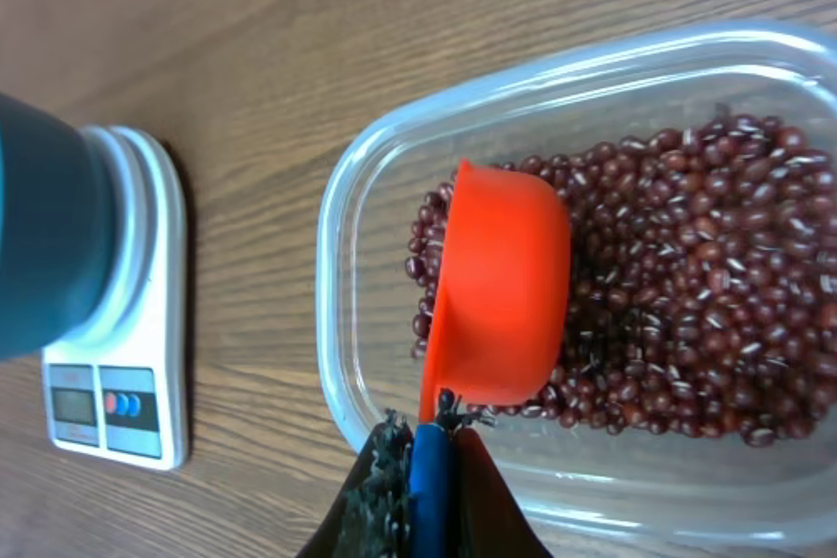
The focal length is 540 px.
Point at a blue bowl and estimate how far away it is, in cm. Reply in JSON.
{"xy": [15, 209], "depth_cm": 26.0}
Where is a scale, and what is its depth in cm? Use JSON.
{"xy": [115, 397], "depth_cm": 34.3}
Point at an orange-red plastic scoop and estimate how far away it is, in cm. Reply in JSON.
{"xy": [504, 272], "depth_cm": 12.8}
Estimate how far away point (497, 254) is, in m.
0.13
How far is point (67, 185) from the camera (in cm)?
28.8
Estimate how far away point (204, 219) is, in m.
0.34
